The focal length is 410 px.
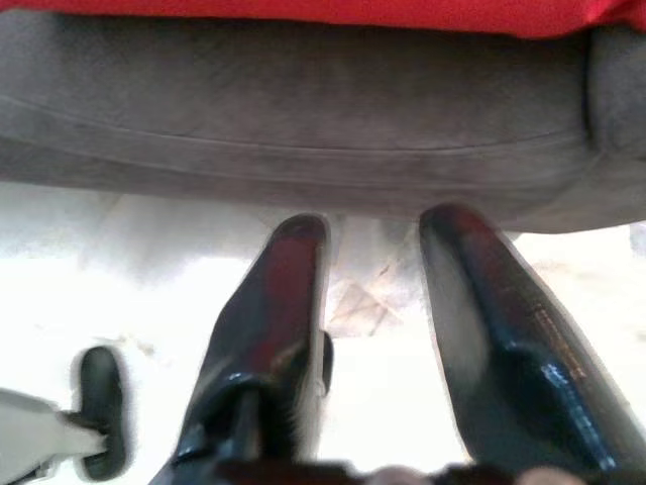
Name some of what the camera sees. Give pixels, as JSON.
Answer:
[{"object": "red pillow", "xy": [302, 11]}]

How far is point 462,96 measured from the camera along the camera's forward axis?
0.275 m

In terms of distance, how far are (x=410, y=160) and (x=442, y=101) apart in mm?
47

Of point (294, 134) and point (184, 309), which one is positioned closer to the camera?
point (294, 134)

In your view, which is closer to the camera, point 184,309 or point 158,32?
point 158,32

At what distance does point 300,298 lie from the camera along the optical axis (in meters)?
0.064

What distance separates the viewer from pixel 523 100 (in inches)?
10.77

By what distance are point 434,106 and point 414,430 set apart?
0.522 metres

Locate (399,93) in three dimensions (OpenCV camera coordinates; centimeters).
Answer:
(5.2, -9.6, 27.7)

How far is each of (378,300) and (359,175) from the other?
14.60 inches

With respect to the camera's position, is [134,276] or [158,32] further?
[134,276]

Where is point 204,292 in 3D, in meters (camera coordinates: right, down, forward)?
(-0.190, 0.092, 0.656)

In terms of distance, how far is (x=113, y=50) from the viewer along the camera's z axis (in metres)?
0.281

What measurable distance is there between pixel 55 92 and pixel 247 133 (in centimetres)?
14.5

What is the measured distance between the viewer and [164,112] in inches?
11.79

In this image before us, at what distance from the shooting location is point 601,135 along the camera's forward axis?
0.887ft

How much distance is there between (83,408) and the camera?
594 mm

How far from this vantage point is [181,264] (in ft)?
2.179
